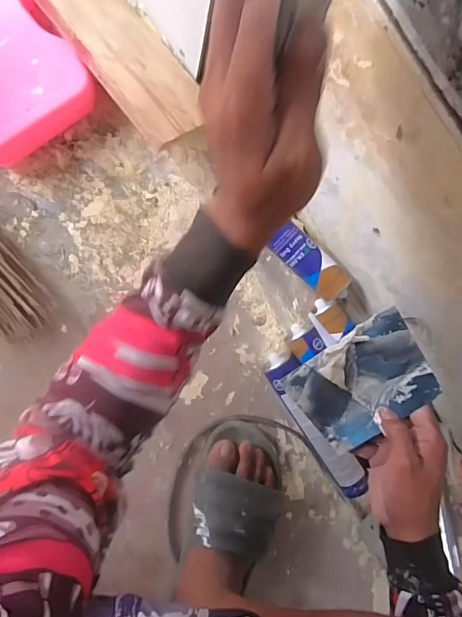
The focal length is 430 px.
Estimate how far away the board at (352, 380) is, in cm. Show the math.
Endpoints: (307, 418), (420, 348)
Real size ≈ 13.8 cm
Size in pixels = √((420 - 307)² + (418 - 348)²) = 133 px
Depth = focal length × real size / size in pixels = 430 × 13.8 / 133 = 44.6 cm
